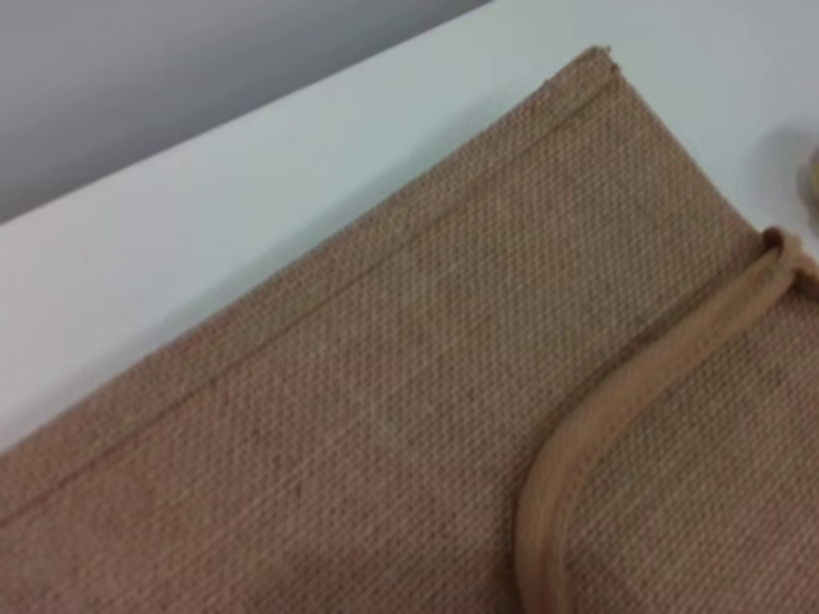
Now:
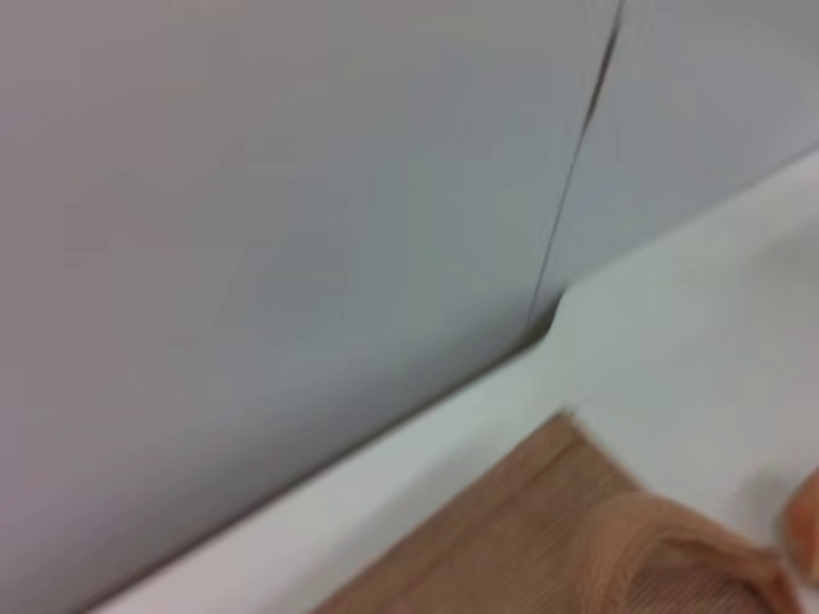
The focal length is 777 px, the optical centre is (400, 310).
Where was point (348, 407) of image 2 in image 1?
[294, 70]
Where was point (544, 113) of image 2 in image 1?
out of view
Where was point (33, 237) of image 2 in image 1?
out of view
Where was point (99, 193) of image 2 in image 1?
out of view
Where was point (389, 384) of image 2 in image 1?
[344, 46]
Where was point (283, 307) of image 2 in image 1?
out of view
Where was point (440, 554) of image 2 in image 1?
[411, 199]
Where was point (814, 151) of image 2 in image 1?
out of view
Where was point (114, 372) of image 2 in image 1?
out of view
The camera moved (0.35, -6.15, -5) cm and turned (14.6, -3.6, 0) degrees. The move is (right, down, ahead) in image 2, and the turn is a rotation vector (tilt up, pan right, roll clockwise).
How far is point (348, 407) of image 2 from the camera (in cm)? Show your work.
Same point in image 1: (294, 70)
Lens distortion: small
Without the rotation = (294, 70) rotated by (-14.6, 3.6, 0) degrees = (347, 276)
Parallax in y = 276 - 407 = -131 px
Pixels from centre = 276 - 310 = -34 px
Depth = (focal length * move down - pixels from centre * move ahead) / parallax = (777 * (-6.15) - (-34) * (-5)) / (-131) = (-4778.55 - 170) / (-131) = -4948.55 / (-131) = 37.8 cm
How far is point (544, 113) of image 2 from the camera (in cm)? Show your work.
Same point in image 1: out of view, so can't triangulate
Estimated depth ~ 33.4 cm
